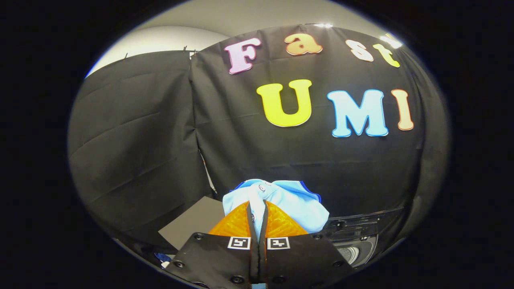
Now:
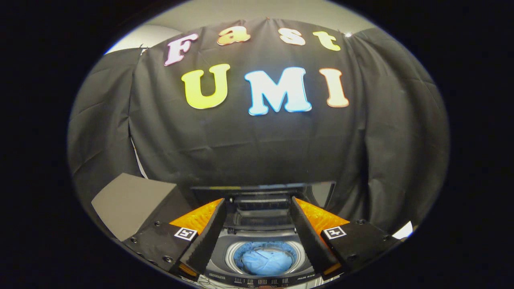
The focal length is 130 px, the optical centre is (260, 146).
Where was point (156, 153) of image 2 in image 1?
[227, 169]
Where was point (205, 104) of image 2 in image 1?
[288, 123]
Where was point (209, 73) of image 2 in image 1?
[288, 88]
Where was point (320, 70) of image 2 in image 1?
[392, 92]
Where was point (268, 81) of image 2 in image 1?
[351, 103]
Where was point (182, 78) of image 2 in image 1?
[257, 90]
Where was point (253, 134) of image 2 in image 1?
[337, 155]
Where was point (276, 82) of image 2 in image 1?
[359, 105]
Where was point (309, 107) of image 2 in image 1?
[386, 132]
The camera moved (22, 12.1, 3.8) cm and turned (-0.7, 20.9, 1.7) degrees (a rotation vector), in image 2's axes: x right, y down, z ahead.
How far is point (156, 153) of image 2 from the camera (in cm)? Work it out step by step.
In image 1: (227, 169)
Lens distortion: too large to triangulate
Estimated depth ~ 68.5 cm
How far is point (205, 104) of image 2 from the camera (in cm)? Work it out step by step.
In image 1: (288, 123)
Lens distortion: too large to triangulate
Estimated depth ~ 67.7 cm
